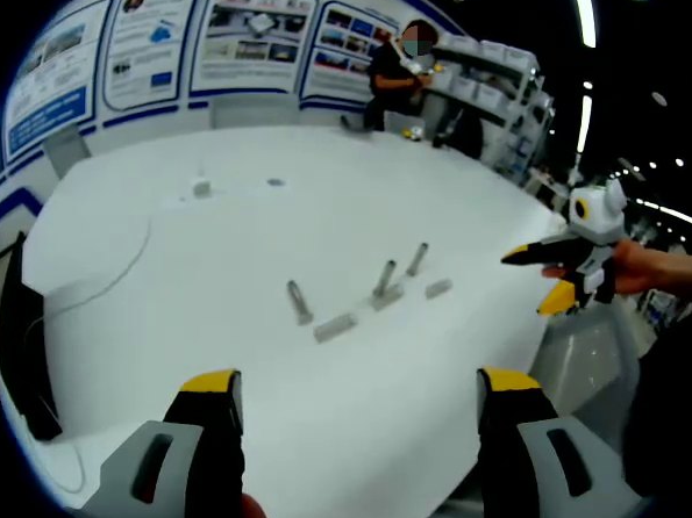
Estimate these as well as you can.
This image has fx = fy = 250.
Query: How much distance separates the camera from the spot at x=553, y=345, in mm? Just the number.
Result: 309
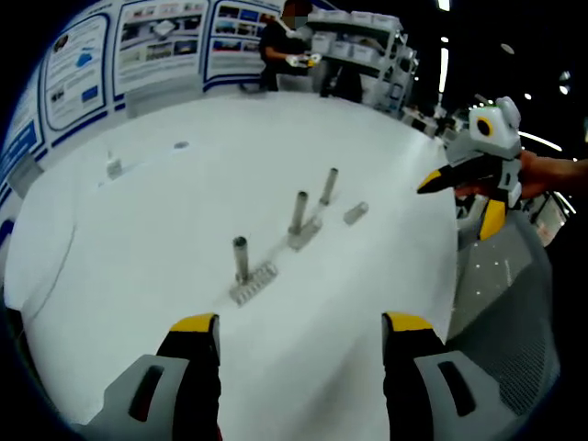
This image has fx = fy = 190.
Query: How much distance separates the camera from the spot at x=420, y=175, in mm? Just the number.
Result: 484
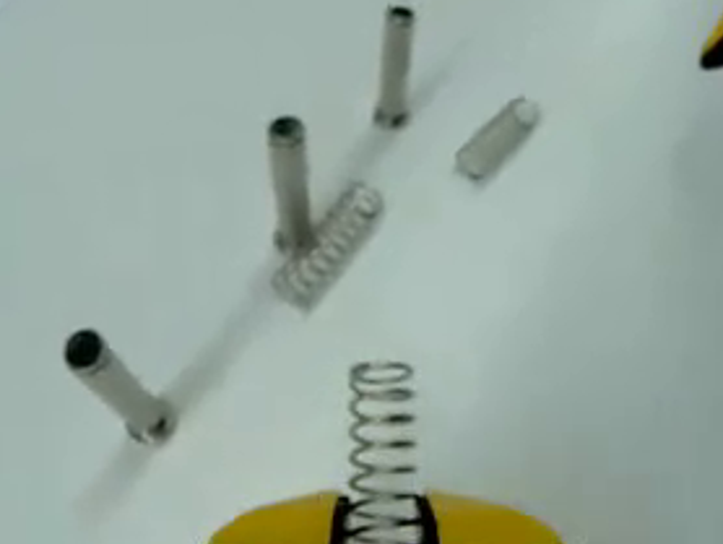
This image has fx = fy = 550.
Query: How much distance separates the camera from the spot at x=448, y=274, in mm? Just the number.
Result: 205
